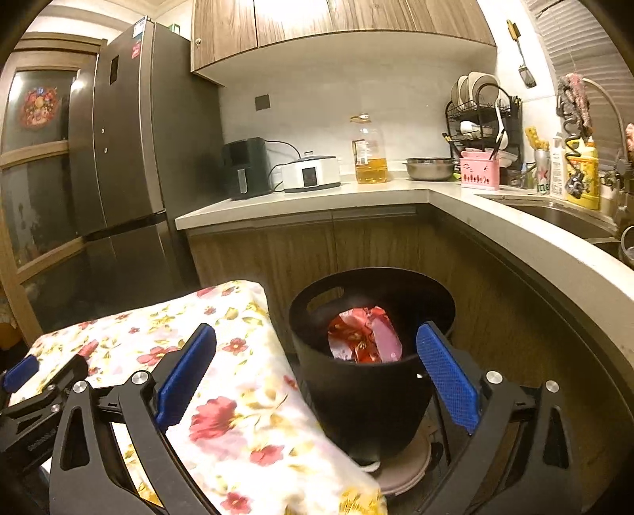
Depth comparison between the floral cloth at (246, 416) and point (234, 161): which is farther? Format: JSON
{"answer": "point (234, 161)"}
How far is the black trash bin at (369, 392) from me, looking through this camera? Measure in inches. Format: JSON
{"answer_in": 8.8}
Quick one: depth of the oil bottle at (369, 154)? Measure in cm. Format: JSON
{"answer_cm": 103.5}
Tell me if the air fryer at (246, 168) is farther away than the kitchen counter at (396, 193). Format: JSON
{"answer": true}
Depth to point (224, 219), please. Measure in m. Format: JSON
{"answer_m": 0.869}
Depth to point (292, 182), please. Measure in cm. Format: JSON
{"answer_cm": 104.6}
